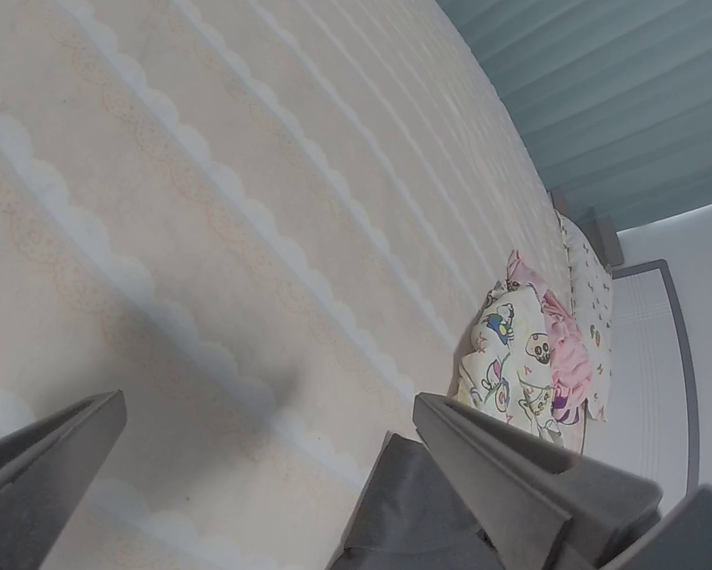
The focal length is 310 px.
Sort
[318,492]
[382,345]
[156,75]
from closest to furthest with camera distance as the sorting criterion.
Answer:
1. [156,75]
2. [318,492]
3. [382,345]

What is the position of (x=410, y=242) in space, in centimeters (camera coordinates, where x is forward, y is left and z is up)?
(28.8, -5.0, 3.7)

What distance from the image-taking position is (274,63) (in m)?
0.197

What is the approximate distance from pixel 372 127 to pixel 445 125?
0.215m

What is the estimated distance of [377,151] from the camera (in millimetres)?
275

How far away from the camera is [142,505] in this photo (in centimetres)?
9.9

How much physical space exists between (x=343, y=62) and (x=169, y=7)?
0.177 meters

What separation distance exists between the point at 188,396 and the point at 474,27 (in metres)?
1.583

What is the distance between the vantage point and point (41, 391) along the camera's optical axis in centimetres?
7.7

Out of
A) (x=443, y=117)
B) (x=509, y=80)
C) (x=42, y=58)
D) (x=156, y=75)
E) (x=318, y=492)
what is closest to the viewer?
(x=42, y=58)

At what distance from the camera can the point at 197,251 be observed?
137 millimetres

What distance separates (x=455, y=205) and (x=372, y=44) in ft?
0.733

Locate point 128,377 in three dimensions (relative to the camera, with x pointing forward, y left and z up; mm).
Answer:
(105, 90, -41)

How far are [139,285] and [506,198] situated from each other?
0.655 m

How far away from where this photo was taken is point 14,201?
2.88 inches

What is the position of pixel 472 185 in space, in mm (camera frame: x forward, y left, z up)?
(458, -177, 141)

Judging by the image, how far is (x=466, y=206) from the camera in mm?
419

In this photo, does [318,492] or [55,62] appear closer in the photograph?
[55,62]

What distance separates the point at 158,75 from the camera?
0.127m

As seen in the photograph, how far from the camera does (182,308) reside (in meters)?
0.128

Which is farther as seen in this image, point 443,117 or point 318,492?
point 443,117

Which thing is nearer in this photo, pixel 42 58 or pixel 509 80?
pixel 42 58

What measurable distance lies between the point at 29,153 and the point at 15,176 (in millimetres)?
13
